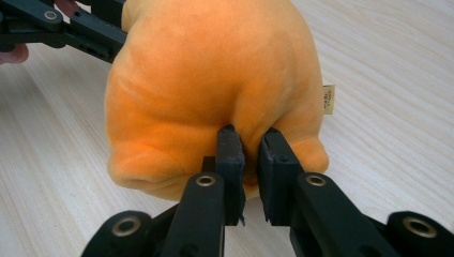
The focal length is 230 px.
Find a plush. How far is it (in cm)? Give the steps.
Position in the image: (216, 66)
Edge pixels: (105, 101), (321, 95)
Apparent size = sqrt((321 - 105)^2 + (101 - 95)^2) = 216 px
Actual size ≈ 9.1 cm
Depth = focal length * actual size / apparent size = 230 * 9.1 / 216 = 9.7 cm
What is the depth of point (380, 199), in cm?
15.6
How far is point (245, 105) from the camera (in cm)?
8.8
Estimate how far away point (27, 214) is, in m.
0.163
